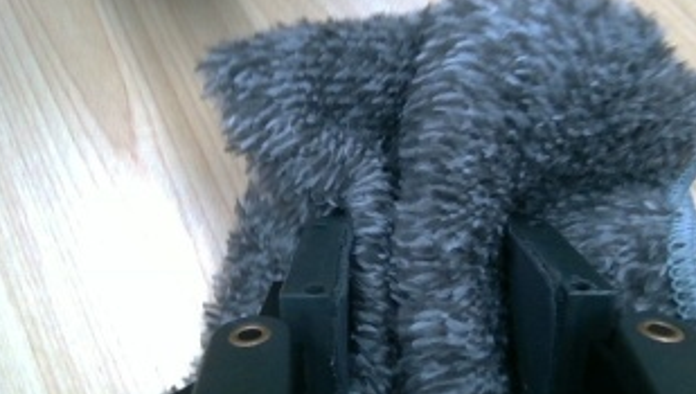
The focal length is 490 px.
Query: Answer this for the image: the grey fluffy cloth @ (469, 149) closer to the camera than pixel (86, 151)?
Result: yes
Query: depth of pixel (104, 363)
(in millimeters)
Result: about 114mm
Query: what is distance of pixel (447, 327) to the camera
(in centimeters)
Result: about 8.0cm
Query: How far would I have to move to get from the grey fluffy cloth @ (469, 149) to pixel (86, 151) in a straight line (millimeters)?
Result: about 104mm
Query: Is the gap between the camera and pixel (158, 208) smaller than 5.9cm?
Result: no
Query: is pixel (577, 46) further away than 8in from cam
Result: no
